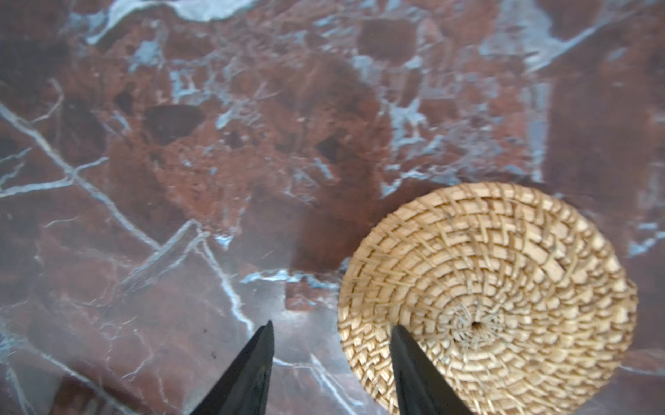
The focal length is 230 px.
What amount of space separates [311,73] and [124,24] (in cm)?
7.7

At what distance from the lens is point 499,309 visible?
0.09 meters

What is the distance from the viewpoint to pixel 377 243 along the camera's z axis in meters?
0.09

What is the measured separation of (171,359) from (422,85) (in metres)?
0.17

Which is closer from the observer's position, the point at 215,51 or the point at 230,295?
the point at 215,51

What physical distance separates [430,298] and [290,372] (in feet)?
0.25

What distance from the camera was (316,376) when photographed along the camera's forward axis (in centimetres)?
11.3

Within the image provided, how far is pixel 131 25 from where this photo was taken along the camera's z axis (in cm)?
9.2

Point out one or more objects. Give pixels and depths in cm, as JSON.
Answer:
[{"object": "rattan coaster", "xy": [504, 287], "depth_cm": 8.6}]

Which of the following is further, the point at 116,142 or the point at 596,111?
the point at 116,142

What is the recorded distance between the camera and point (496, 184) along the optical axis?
81 millimetres

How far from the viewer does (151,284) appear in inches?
4.58

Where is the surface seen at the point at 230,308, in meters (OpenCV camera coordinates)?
(-0.048, 0.046, 0.112)

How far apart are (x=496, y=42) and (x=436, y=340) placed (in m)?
0.10

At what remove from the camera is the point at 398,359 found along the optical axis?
0.08 m

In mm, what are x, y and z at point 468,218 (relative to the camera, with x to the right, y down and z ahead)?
(49, 4, 83)

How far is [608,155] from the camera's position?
7.9cm
